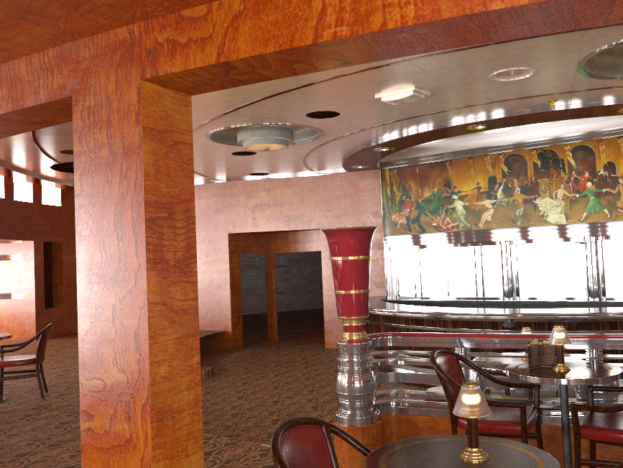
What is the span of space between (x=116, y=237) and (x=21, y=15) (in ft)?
2.56

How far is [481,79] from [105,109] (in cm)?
511

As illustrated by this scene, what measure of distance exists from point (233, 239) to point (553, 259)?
6490 mm

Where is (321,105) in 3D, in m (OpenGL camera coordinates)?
(0.12, 1.50, -7.41)

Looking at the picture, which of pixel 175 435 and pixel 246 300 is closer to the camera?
pixel 175 435

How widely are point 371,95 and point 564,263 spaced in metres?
5.48

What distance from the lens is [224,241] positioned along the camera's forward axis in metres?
13.6

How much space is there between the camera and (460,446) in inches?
90.8

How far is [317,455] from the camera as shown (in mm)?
2456

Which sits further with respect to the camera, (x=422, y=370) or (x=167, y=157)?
(x=422, y=370)

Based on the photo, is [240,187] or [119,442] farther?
[240,187]

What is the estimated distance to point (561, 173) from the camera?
10.5m

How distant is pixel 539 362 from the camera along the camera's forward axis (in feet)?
12.4

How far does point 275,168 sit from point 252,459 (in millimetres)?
8257

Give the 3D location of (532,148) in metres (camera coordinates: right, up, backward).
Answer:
(3.76, 1.45, -10.74)

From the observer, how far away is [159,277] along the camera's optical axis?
2196 millimetres

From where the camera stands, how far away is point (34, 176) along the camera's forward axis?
39.0 ft

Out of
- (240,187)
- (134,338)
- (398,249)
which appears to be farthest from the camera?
(240,187)

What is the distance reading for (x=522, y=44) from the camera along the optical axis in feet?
18.0

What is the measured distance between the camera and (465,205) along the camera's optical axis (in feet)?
37.8

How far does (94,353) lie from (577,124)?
9.61 metres

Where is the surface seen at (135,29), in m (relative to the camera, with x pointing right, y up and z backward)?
(-0.60, 0.70, -2.19)

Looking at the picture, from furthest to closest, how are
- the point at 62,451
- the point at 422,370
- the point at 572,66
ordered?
1. the point at 422,370
2. the point at 572,66
3. the point at 62,451
